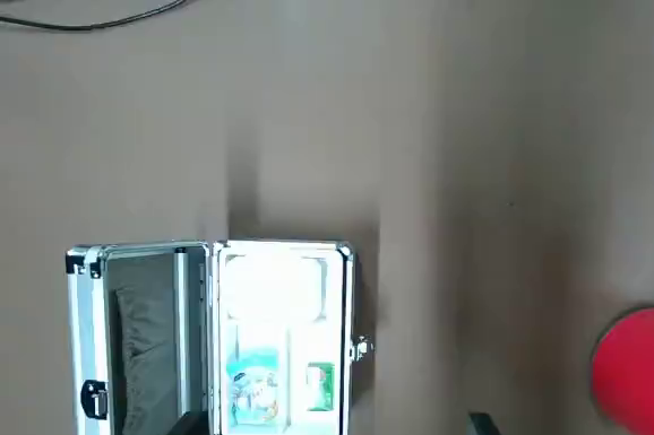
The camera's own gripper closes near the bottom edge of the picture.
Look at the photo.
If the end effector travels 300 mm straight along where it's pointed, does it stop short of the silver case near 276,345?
Yep.
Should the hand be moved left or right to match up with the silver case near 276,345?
Looks like left.
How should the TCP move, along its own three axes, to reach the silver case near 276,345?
Shift 106 mm to the left, 81 mm down and 376 mm forward.
